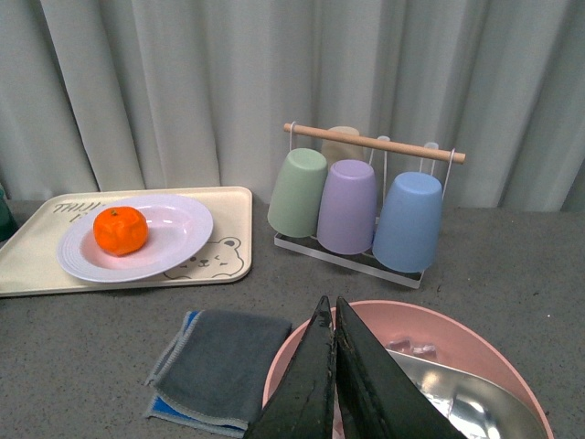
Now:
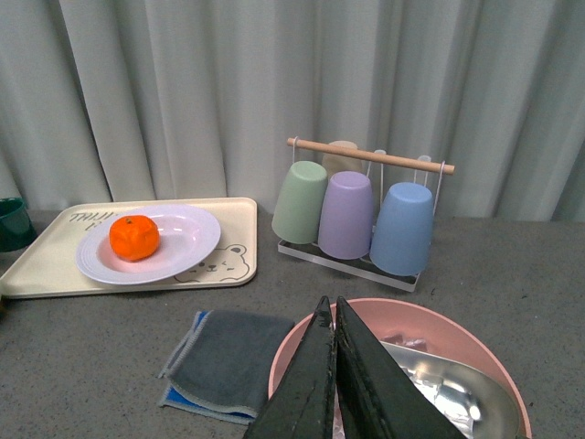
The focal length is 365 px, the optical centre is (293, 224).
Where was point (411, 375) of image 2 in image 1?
[420, 387]
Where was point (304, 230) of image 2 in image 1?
[302, 222]
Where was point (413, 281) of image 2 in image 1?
[418, 277]
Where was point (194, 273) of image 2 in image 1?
[185, 269]
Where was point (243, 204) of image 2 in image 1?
[237, 194]
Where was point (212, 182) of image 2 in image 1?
[205, 170]
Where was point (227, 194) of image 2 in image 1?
[220, 183]
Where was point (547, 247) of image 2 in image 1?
[557, 239]
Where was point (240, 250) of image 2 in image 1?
[234, 243]
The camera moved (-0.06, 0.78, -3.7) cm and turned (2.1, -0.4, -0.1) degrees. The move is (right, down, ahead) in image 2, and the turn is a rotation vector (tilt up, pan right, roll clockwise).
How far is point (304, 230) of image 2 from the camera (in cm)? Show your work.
Match in image 1: (302, 222)
Lens distortion: small
Corrected for the turn = (302, 222) rotated by (-2.1, 0.4, 0.1) degrees = (305, 235)
Parallax in y = 235 - 230 = 5 px, too small to triangulate
Depth by eye: about 54.0 cm
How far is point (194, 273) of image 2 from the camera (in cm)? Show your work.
Match in image 1: (185, 269)
Lens distortion: small
Corrected for the turn = (185, 269) rotated by (-2.1, 0.4, 0.1) degrees = (187, 282)
Parallax in y = 282 - 273 = 9 px, too small to triangulate
Depth by eye: about 57.1 cm
